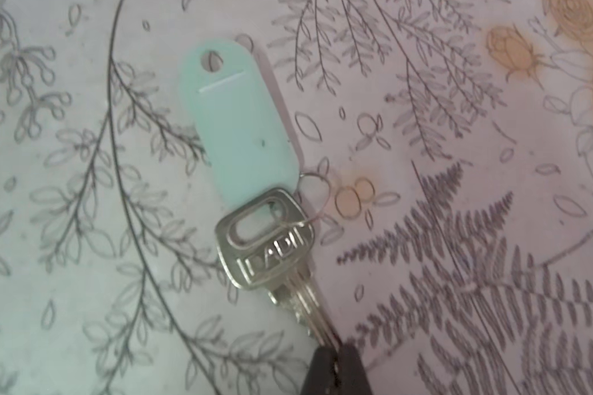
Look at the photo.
Can you tell whether the pale teal tag is broader than 50mm? Return a boolean. false
wondering how long the pale teal tag is
A rough figure will do. Tell me briefly. The overall length of the pale teal tag works out to 47mm.
how far away is the key located at (263, 262) from the camera in this shot
A rough figure will do. Tell me briefly. The depth of the key located at (263, 262) is 102mm.
